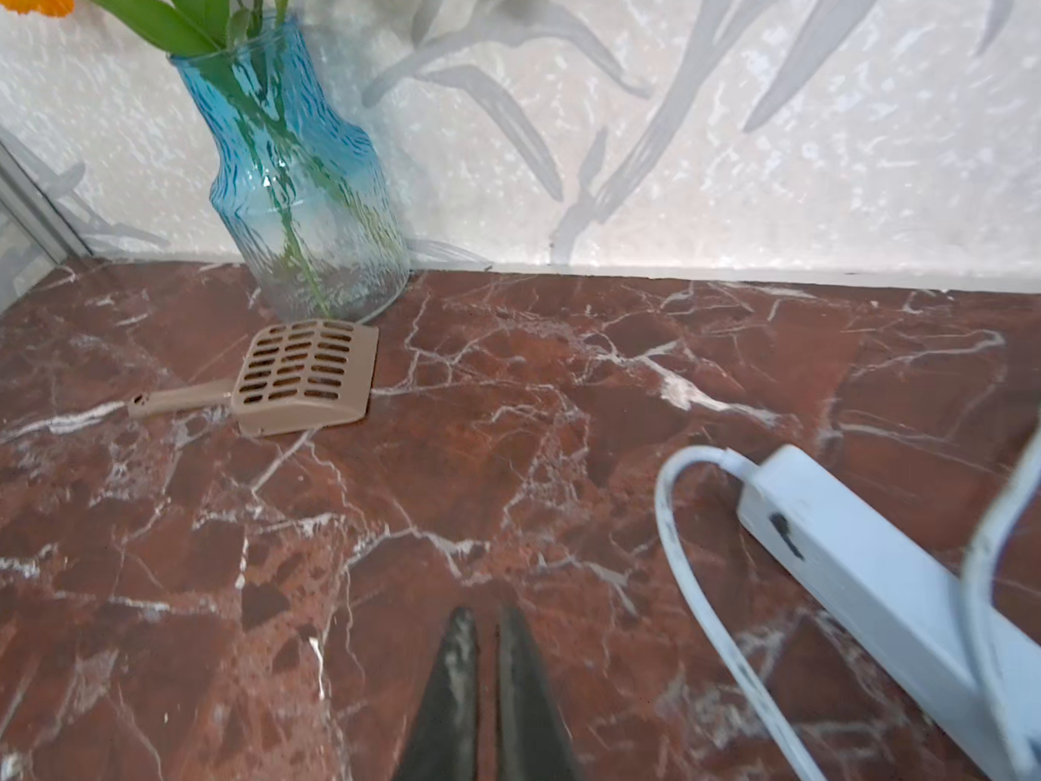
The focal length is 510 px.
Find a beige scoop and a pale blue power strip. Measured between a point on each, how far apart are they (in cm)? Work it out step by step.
Beige scoop: at (301, 375), depth ≈ 35.5 cm
Pale blue power strip: at (875, 588), depth ≈ 19.3 cm
Gap across the image ≈ 28.4 cm
Depth gap = 35.5 − 19.3 = 16.2 cm
Total distance = √(gap across the image² + depth gap²) = √(28.4² + 16.2²) = 32.7 cm
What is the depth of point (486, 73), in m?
0.363
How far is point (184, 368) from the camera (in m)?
0.420
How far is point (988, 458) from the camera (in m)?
0.257
